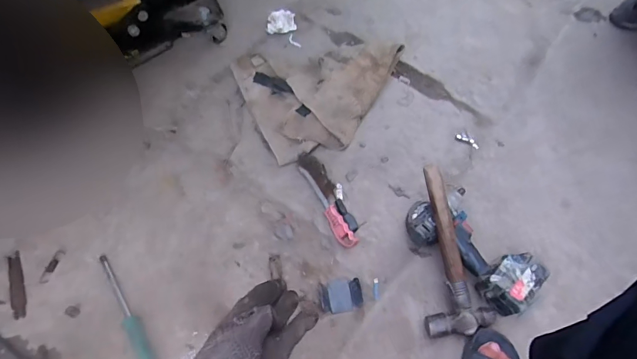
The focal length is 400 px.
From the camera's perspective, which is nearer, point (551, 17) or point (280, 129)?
point (280, 129)

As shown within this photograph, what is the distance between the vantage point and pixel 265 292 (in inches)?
19.20

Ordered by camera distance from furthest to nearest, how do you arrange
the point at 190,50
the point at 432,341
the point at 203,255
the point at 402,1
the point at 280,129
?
the point at 402,1 > the point at 190,50 > the point at 280,129 > the point at 203,255 > the point at 432,341

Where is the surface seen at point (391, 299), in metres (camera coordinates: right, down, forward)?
(0.141, 0.230, 0.779)

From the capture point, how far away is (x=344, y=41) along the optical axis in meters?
1.083

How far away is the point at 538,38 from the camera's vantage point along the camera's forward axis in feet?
3.584

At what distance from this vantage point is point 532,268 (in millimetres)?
738

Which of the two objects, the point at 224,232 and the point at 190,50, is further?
the point at 190,50

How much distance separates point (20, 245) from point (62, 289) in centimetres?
15.1

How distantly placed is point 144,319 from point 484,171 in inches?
30.55

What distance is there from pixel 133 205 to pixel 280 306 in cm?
52.6

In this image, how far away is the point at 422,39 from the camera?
1.086m

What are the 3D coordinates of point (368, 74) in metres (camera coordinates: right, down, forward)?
(0.118, -0.247, 0.953)

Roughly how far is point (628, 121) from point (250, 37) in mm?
952

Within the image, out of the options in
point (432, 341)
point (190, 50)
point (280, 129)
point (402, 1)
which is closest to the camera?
point (432, 341)

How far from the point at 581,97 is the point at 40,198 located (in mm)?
1276

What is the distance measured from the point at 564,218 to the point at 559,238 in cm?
4.7

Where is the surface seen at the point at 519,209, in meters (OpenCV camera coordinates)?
(0.427, 0.064, 0.861)

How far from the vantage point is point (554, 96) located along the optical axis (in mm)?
989

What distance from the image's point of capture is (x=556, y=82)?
3.296 ft

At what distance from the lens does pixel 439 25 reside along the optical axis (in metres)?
1.101

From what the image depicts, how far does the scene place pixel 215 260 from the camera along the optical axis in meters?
0.838

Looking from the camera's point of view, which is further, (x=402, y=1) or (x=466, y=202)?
(x=402, y=1)
